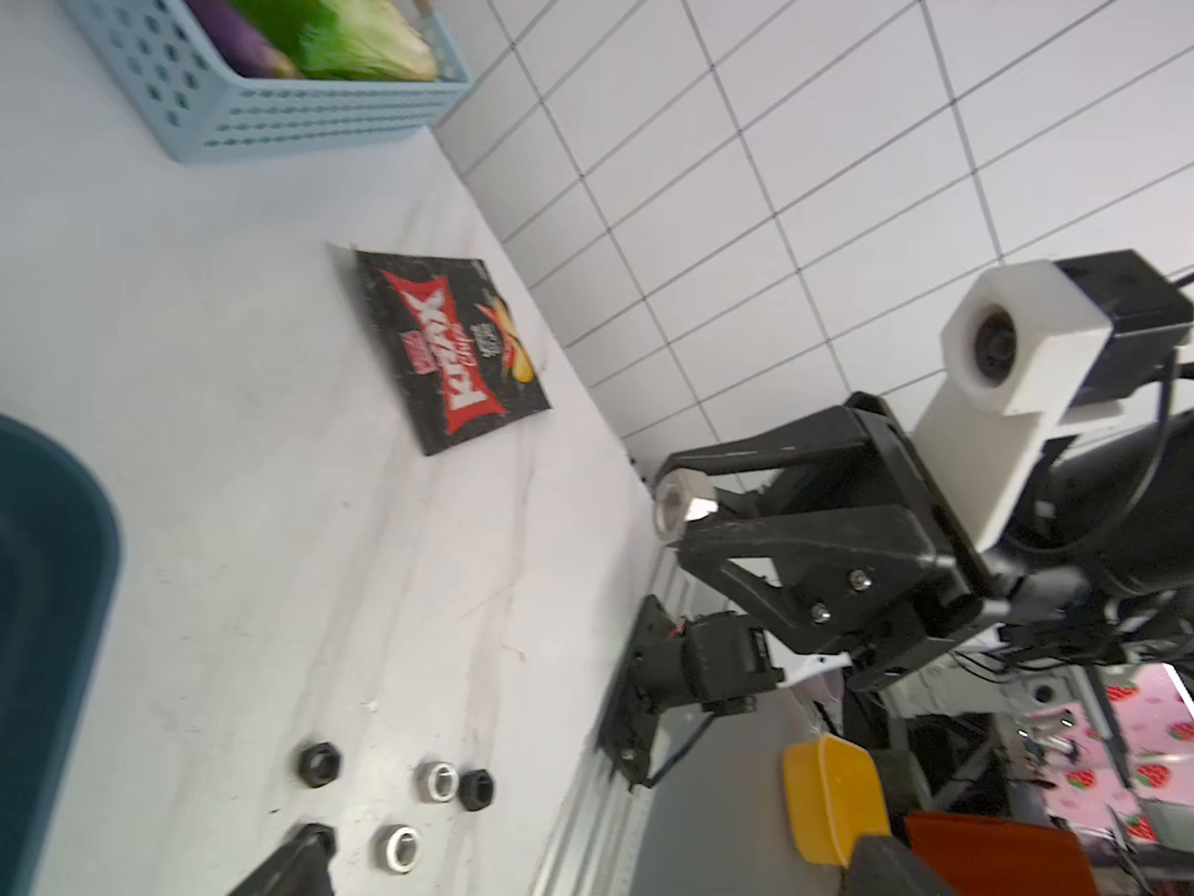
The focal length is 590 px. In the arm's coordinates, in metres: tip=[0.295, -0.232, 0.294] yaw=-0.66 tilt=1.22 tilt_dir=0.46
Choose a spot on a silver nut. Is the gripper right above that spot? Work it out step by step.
Silver nut: at (685, 494)
Where the gripper would land: (62, 889)
Error right in the image ≈ 0.078 m
Error up in the image ≈ 0.113 m
Image right, in the arm's axes = (cos(yaw), sin(yaw)) = (cos(-0.66), sin(-0.66)) = (0.790, -0.613)
Image up, in the arm's axes = (-sin(yaw), cos(yaw)) = (0.613, 0.790)
Move = error right × image right + error up × image up = 0.078 × (0.790, -0.613) + 0.113 × (0.613, 0.790) = (0.131, 0.041) m
New position = tip + move = (0.295, -0.232) + (0.131, 0.041) = (0.426, -0.191) m
Length of the move = √(0.131² + 0.041²) = 0.137 m
Lined up (within 0.02 m)? 0.137 ≥ 0.02, so no
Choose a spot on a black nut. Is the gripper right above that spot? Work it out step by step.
Black nut: at (318, 760)
Where the gripper would land: (62, 889)
Error right in the image ≈ 0.101 m
Error up in the image ≈ 0.063 m
Image right, in the arm's axes = (cos(yaw), sin(yaw)) = (cos(-0.66), sin(-0.66)) = (0.790, -0.613)
Image up, in the arm's axes = (-sin(yaw), cos(yaw)) = (0.613, 0.790)
Move = error right × image right + error up × image up = 0.101 × (0.790, -0.613) + 0.063 × (0.613, 0.790) = (0.118, -0.012) m
New position = tip + move = (0.295, -0.232) + (0.118, -0.012) = (0.413, -0.244) m
Length of the move = √(0.118² + (-0.012)²) = 0.119 m
Lined up (within 0.02 m)? 0.119 ≥ 0.02, so no
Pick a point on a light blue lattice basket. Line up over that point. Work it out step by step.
Light blue lattice basket: at (219, 115)
Where the gripper would land: (62, 889)
Error right in the image ≈ -0.076 m (as if seen from straight overhead; perspective puts the point's pixel right of the landing spot)
Error up in the image ≈ 0.377 m
Image right, in the arm's axes = (cos(yaw), sin(yaw)) = (cos(-0.66), sin(-0.66)) = (0.790, -0.613)
Image up, in the arm's axes = (-sin(yaw), cos(yaw)) = (0.613, 0.790)
Move = error right × image right + error up × image up = -0.076 × (0.790, -0.613) + 0.377 × (0.613, 0.790) = (0.171, 0.344) m
New position = tip + move = (0.295, -0.232) + (0.171, 0.344) = (0.466, 0.112) m
Length of the move = √(0.171² + 0.344²) = 0.384 m
Lined up to begin with (within 0.02 m)? 0.384 ≥ 0.02, so no
